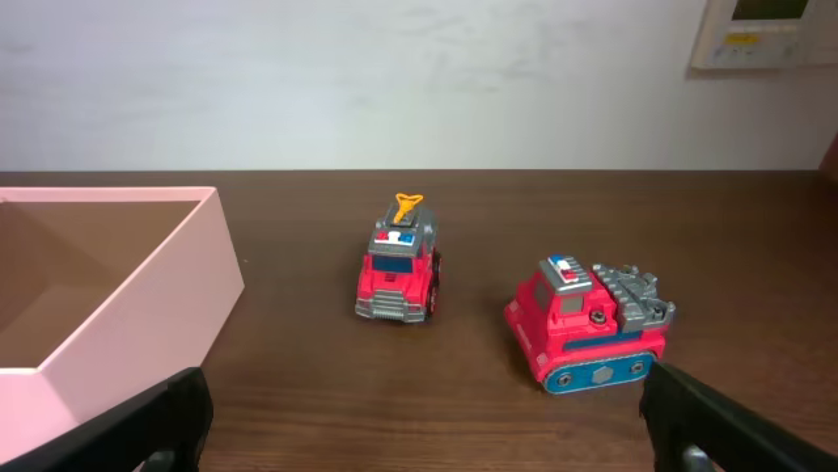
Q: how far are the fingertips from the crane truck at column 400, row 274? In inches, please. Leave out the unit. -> 9.4
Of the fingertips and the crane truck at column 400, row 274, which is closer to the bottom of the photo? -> the fingertips
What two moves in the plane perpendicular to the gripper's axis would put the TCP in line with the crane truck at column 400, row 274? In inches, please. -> left 0.5 and down 3.7
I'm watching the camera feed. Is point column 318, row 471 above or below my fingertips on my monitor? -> below
